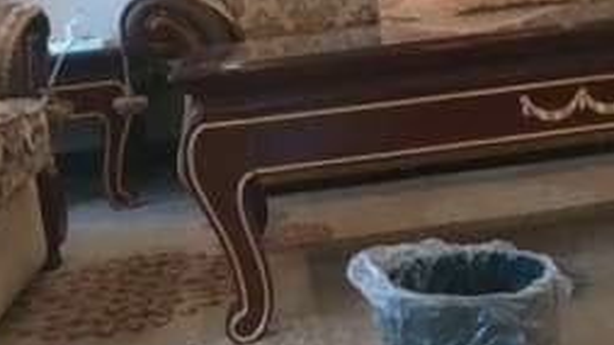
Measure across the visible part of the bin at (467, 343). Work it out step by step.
Actual span ≈ 20.5 cm
Edges: (382, 343), (559, 343)
Span in pixels = 559 - 382 = 177 px
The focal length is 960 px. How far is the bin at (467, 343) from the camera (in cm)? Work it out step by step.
Depth = focal length · actual span / span in pixels = 960 · 20.5 / 177 = 111.2 cm
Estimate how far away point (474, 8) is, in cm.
293.5
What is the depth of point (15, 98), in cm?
221.5
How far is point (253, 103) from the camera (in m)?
1.693
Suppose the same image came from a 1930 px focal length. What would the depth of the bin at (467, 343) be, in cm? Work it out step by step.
Depth = focal length · actual span / span in pixels = 1930 · 20.5 / 177 = 223.5 cm
